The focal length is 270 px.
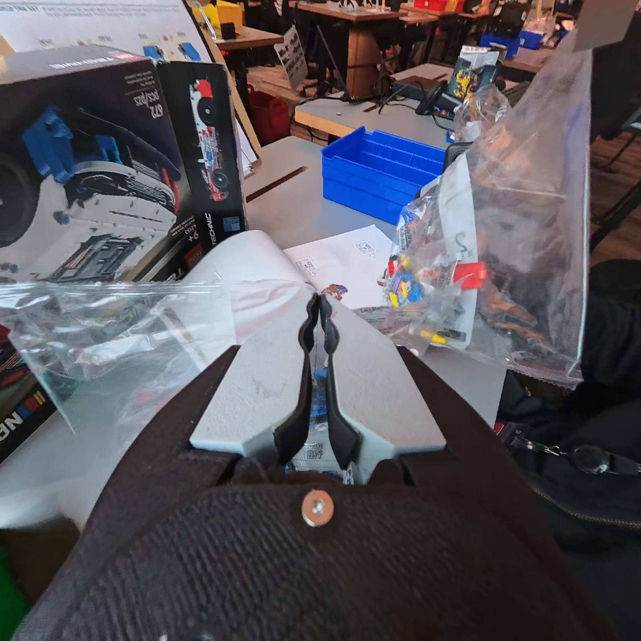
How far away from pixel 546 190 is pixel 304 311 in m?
0.18

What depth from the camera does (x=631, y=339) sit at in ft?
1.17

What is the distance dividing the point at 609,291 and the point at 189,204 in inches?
51.45

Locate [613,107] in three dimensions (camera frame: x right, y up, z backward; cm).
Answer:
(236.6, 172.0, -217.0)

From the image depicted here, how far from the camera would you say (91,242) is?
27.8 centimetres

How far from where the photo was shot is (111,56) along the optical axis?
0.822 feet

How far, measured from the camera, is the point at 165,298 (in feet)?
0.49

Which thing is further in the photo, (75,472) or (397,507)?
(75,472)

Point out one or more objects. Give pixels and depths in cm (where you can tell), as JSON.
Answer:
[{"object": "open instruction booklet", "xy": [329, 263], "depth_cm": 49.0}, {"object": "set box", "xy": [104, 166], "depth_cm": 26.2}, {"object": "clear parts bag", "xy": [114, 333]}]

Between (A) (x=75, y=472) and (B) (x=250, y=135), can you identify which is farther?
(B) (x=250, y=135)

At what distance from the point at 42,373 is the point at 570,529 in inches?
18.31

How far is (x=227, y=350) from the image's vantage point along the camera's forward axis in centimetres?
9.2

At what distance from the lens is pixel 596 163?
9.339 ft

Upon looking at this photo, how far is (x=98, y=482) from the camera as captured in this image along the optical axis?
0.26m

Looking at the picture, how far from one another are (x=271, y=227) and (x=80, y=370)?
45.1 cm

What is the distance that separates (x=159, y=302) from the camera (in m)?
0.15

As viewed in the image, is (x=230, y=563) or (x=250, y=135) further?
(x=250, y=135)

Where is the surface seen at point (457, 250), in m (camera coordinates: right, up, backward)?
(0.124, 0.063, -0.244)
